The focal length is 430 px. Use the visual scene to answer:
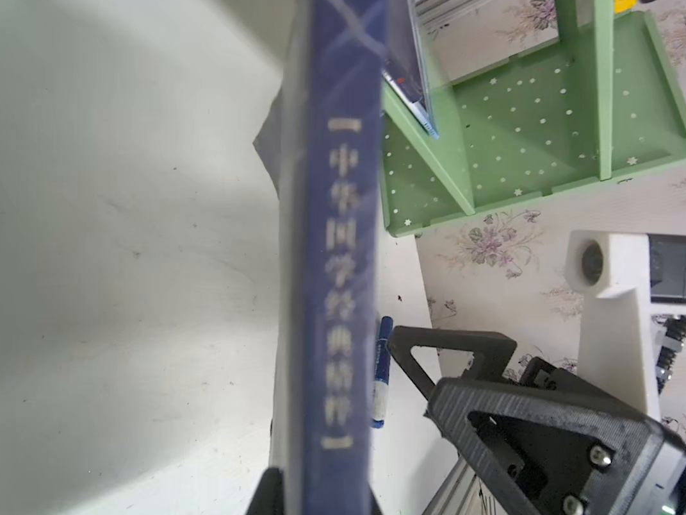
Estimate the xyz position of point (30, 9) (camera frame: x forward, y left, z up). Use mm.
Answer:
(220, 170, 126)

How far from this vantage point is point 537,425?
194 millimetres

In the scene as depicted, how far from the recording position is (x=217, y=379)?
0.292m

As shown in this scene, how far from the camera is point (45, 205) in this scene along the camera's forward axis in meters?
0.210

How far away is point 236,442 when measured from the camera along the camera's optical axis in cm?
29.7

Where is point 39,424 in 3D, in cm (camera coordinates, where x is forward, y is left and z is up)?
(19.1, 13.9, -7.1)

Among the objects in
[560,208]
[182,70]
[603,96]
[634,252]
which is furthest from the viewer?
[560,208]

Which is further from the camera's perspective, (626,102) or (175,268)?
(626,102)

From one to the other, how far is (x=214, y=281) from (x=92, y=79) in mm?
142

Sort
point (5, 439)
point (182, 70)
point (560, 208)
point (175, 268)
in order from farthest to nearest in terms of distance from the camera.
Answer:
point (560, 208), point (182, 70), point (175, 268), point (5, 439)

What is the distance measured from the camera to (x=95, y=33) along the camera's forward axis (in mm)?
254

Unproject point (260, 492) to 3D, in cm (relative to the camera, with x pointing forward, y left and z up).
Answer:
(8.3, 1.6, -4.2)

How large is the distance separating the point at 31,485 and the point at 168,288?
116 millimetres

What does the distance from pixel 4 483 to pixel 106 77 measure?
0.210m

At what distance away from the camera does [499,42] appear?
2.548ft

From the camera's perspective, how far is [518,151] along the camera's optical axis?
0.575 meters

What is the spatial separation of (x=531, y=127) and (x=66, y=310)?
0.558m

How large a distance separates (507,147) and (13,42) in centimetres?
53.9

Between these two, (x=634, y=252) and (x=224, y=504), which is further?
(x=224, y=504)

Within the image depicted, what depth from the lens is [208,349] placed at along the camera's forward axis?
29.0cm

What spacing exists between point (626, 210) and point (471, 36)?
0.384m

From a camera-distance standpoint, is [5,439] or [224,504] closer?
[5,439]

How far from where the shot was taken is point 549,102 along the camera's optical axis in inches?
22.43
